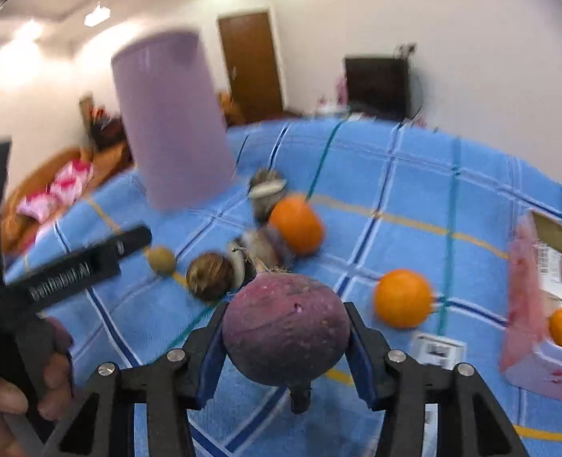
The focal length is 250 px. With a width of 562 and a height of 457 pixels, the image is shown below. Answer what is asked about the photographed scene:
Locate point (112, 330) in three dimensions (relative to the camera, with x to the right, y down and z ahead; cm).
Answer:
(-14.2, 8.2, 15.7)

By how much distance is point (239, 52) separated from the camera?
11.046ft

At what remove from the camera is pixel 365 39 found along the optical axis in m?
1.545

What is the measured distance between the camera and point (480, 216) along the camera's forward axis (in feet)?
0.631

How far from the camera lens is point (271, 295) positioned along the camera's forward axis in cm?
8.8

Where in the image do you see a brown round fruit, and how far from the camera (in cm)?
(209, 277), 17.0 cm

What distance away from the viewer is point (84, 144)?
2.948 m

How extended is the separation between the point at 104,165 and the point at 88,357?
3180 millimetres

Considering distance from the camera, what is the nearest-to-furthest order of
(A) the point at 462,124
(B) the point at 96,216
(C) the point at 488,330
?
(C) the point at 488,330 < (B) the point at 96,216 < (A) the point at 462,124

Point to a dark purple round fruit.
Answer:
[286, 337]

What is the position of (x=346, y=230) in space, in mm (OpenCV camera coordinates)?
(61, 1, 221)

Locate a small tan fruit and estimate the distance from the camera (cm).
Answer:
[162, 260], 20.2 cm

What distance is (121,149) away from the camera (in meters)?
2.801

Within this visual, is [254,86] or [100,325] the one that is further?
[254,86]

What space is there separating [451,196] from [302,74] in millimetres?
3516

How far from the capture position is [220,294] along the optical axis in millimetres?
174

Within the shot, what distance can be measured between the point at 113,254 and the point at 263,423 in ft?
0.389

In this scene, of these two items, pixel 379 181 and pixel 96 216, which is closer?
pixel 379 181

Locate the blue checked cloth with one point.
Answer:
(402, 176)

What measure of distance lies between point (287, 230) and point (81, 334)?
0.693 ft

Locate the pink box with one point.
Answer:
(522,301)

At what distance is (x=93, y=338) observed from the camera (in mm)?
150
